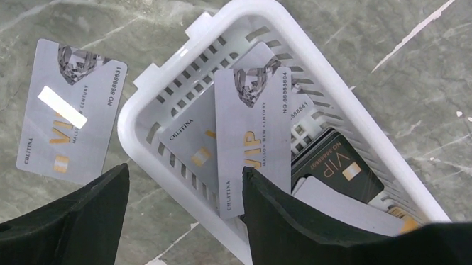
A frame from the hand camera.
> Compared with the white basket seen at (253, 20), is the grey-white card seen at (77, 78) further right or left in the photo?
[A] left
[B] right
A
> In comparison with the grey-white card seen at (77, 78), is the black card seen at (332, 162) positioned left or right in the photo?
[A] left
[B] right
B
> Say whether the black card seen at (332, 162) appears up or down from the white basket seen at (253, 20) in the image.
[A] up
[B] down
B
